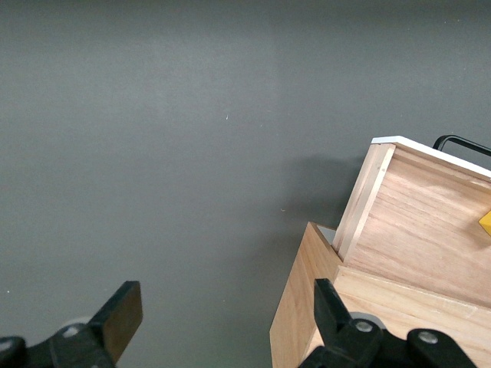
Gripper vs the black handle in the camera picture: move up or move down to point straight at it?
A. up
B. down
-> A.
In image terms, is the black handle left of the end effector?
A. Yes
B. No
-> B.
depth of the black handle
A. 0.402 metres
B. 0.198 metres
-> A.
